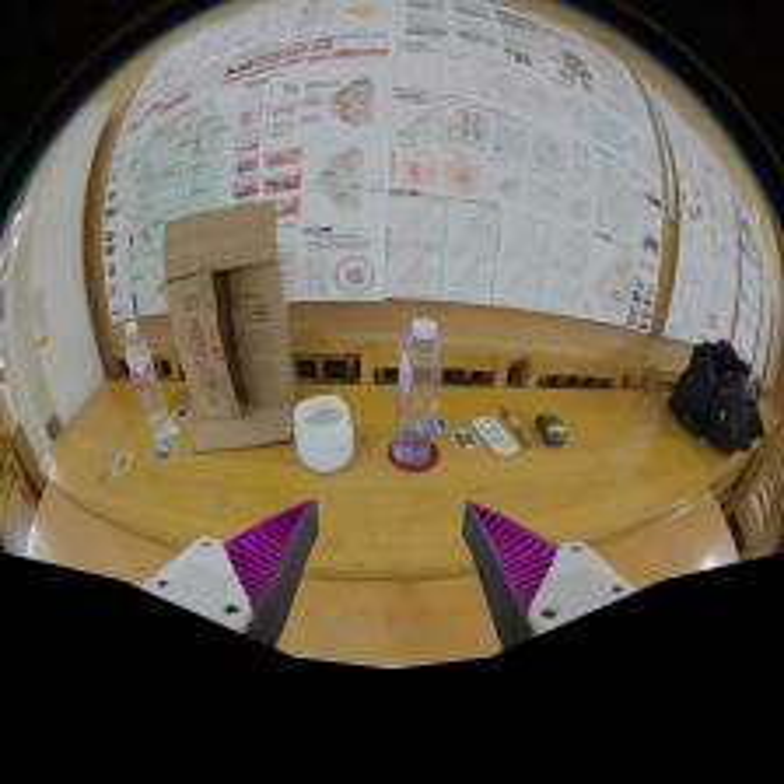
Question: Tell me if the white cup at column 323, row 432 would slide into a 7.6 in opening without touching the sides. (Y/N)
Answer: Y

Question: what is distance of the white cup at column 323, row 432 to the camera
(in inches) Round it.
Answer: Roughly 17 in

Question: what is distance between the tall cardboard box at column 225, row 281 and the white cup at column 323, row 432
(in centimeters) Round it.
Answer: Roughly 33 cm

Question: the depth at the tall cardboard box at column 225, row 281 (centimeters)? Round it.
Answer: Roughly 47 cm

